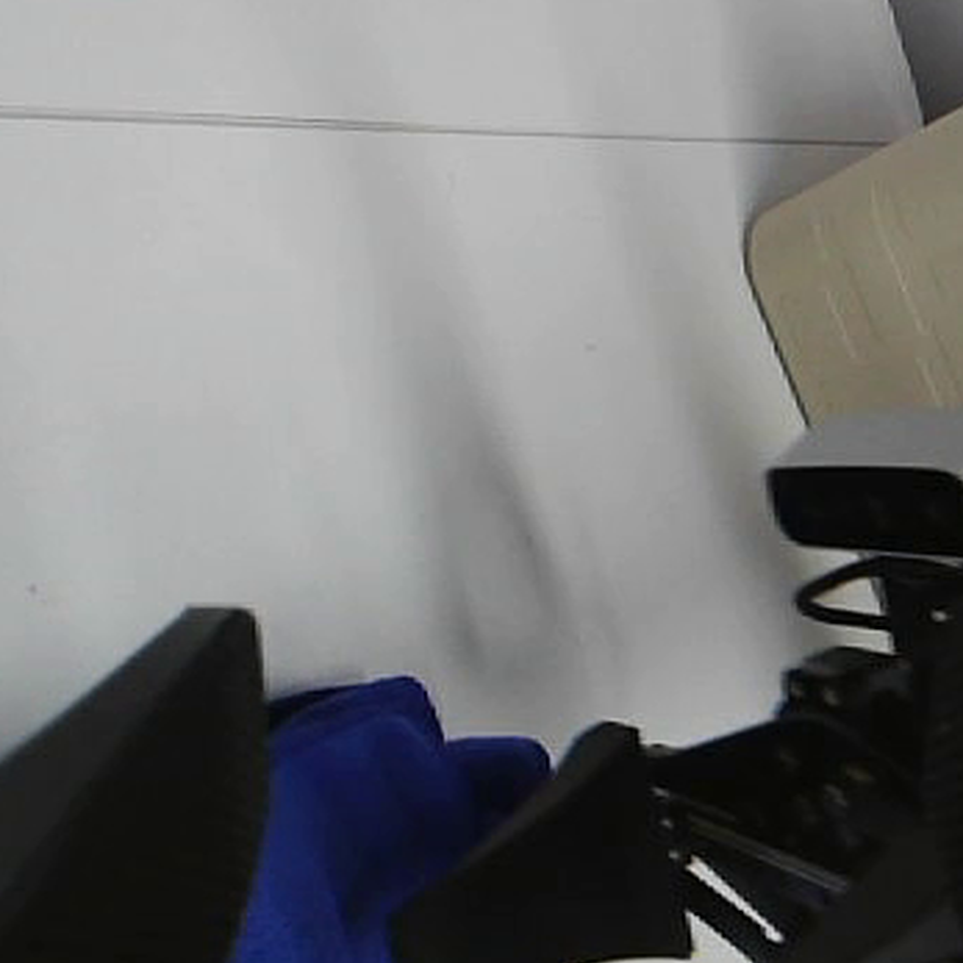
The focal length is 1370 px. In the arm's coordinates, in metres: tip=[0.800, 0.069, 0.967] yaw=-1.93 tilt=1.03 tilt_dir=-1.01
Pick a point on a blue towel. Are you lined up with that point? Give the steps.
Blue towel: at (384, 803)
Where the gripper would land, going straight down: left of the image
Error right in the image: about 0.136 m
Error up in the image: about 0.005 m
Image right, in the arm's axes = (cos(yaw), sin(yaw)) = (cos(-1.93), sin(-1.93)) = (-0.352, -0.936)
Image up, in the arm's axes = (-sin(yaw), cos(yaw)) = (0.936, -0.352)
Move = error right * image right + error up * image up = 0.136 * (-0.352, -0.936) + 0.005 * (0.936, -0.352) = (-0.043, -0.129) m
New position = tip + move = (0.800, 0.069) + (-0.043, -0.129) = (0.757, -0.060) m
Distance to move = sqrt((-0.043)^2 + (-0.129)^2) = 0.136 m
Lined up (within 0.02 m)? 0.136 >= 0.02, so no
